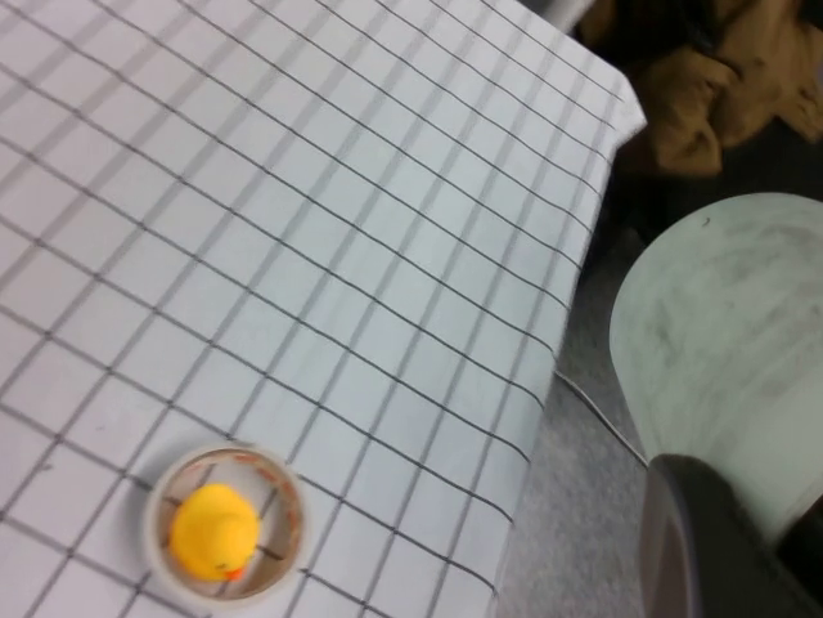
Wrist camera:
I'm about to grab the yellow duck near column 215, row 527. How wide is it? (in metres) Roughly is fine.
0.04
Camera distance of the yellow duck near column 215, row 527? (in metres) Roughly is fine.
0.39
